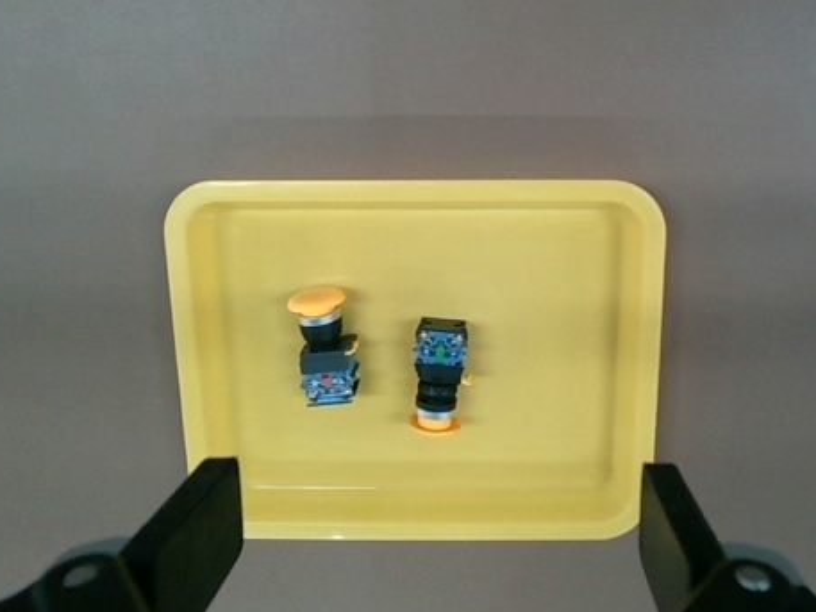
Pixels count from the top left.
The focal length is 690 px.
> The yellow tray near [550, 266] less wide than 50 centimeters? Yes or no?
yes
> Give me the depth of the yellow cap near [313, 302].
46.3 centimeters
